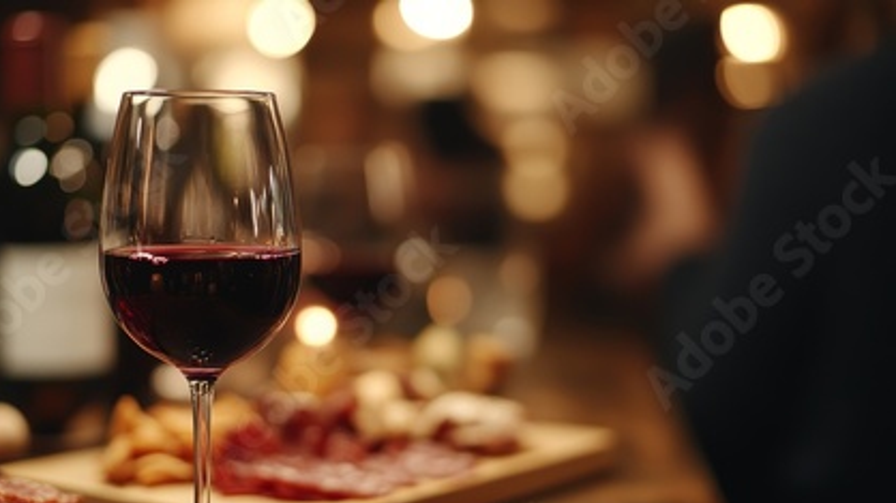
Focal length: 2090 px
depth of the wine bottle at pixel (x=43, y=242)
a. 9 ft
b. 5 ft
c. 3 ft
d. 6 ft
=> b
depth of the glass stem
a. 6 ft
b. 3 ft
=> b
depth of the spot at pixel (x=759, y=163)
a. 4 ft
b. 13 ft
c. 9 ft
d. 6 ft
=> d
depth of the spot at pixel (x=354, y=236)
a. 3 ft
b. 1 ft
c. 5 ft
d. 2 ft
=> c
